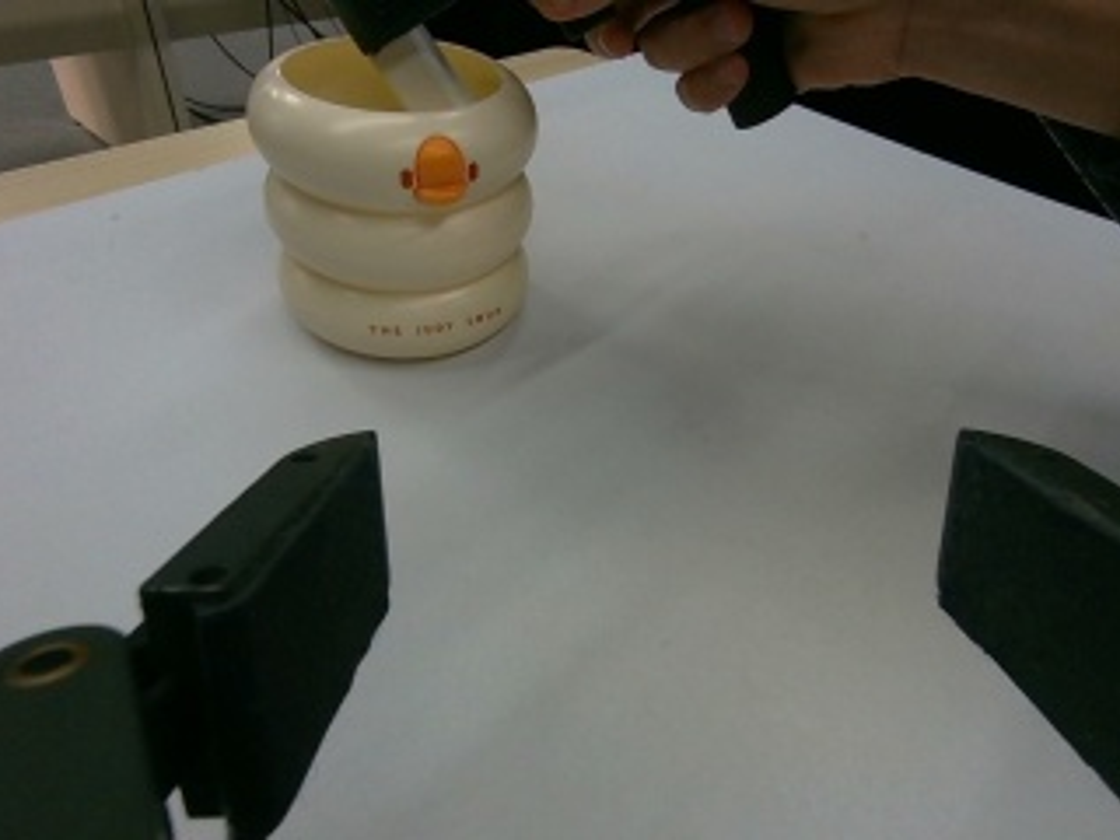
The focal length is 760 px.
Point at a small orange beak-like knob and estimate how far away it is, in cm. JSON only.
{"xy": [442, 173], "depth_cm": 25.1}
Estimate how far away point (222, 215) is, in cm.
38.0
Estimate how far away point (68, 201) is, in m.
0.41
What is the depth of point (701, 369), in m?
0.33
